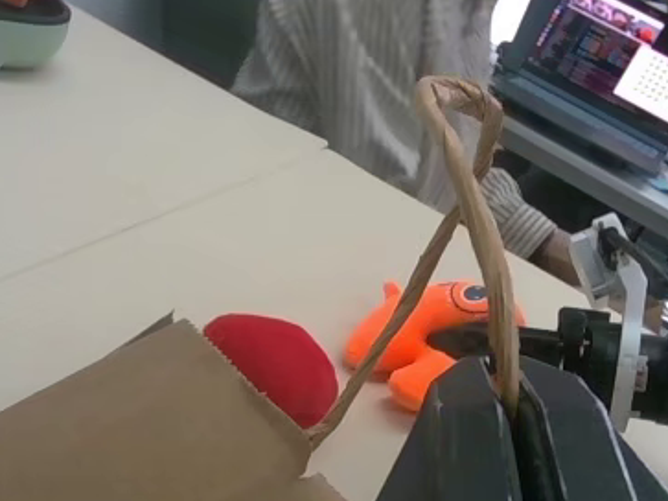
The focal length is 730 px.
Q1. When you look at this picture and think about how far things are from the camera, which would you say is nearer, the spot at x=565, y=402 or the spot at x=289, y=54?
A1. the spot at x=565, y=402

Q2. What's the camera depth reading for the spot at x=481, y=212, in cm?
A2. 9.5 cm

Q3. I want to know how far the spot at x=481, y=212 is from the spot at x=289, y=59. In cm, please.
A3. 86.3 cm

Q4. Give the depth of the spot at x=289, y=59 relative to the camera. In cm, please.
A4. 92.5 cm

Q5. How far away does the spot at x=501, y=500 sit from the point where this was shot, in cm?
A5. 6.1 cm

